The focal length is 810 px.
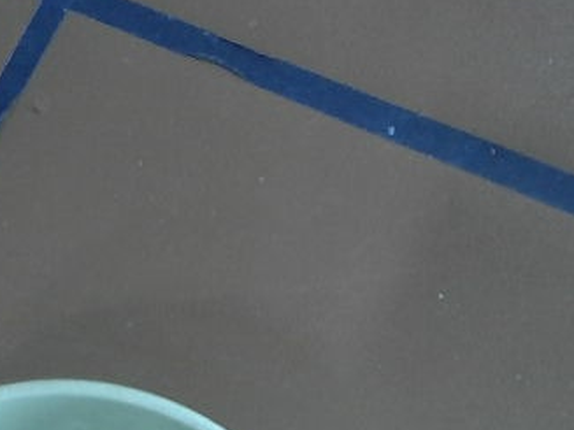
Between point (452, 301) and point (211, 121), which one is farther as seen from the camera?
point (211, 121)

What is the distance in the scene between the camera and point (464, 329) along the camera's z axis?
212mm

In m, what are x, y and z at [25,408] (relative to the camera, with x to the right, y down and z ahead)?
(-0.063, 0.046, 0.193)

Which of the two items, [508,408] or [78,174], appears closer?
[508,408]

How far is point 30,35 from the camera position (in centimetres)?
25.5

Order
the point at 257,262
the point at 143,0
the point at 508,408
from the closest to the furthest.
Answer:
1. the point at 508,408
2. the point at 257,262
3. the point at 143,0

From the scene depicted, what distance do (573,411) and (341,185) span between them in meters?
0.085

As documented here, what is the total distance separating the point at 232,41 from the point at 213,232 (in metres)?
0.058

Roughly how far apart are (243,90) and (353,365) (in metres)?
0.086

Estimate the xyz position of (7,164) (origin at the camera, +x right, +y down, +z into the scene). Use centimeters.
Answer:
(-8.4, -1.5, 24.6)

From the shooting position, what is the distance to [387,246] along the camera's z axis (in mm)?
220

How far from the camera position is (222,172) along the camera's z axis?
233mm

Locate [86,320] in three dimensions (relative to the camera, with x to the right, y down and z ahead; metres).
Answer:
(-0.057, 0.030, 0.229)

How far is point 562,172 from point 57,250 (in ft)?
0.470

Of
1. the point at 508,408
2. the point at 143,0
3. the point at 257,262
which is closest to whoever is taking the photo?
the point at 508,408

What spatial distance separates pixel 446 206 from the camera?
0.220 m

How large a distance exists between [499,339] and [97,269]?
11.3 centimetres

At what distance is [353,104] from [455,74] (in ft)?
0.096

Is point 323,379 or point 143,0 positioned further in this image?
point 143,0

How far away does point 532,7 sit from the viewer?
9.07 inches

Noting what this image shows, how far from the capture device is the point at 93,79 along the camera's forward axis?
0.813ft

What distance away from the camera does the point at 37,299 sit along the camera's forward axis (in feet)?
0.765

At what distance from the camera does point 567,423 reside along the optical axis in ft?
0.662
